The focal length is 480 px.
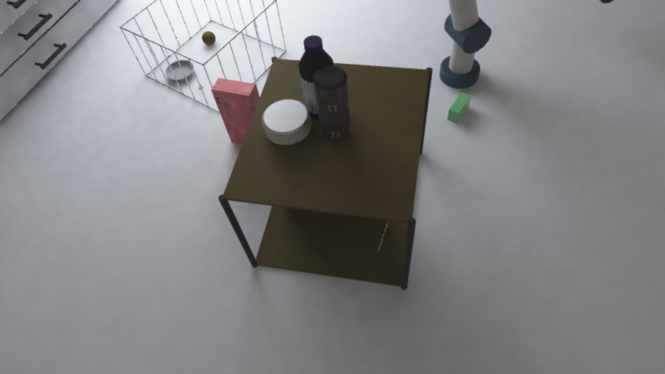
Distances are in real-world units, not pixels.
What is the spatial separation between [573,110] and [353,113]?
25.01 inches

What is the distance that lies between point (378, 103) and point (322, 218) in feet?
0.985

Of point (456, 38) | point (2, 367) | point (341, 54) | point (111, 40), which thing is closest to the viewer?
point (2, 367)

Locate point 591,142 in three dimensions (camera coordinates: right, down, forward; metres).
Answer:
(0.609, -0.105, 1.127)

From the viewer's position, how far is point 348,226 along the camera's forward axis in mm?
1042

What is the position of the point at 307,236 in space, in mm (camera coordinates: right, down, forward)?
(-54, 106, 1036)

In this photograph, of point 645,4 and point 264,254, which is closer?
point 264,254

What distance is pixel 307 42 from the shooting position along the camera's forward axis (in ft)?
2.522

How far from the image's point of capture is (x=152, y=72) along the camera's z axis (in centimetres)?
132.7

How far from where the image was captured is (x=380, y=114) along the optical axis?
34.46 inches

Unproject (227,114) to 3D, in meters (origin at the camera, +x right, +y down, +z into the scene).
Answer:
(-0.244, -0.168, 1.117)

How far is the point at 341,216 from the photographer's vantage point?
1.058 m

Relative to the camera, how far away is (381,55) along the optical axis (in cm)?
135.2

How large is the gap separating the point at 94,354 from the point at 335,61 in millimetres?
927

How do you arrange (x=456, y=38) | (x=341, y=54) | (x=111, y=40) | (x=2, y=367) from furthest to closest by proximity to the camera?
1. (x=111, y=40)
2. (x=341, y=54)
3. (x=456, y=38)
4. (x=2, y=367)

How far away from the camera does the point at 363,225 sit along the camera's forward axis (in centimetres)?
104.1

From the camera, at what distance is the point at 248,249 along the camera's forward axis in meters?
0.944

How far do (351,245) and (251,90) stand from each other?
402mm

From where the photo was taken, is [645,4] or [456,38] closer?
[456,38]

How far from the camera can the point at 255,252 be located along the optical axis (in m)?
1.030

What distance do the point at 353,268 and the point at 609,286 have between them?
49.7 centimetres

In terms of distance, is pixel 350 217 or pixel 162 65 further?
pixel 162 65

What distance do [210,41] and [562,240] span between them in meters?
1.076
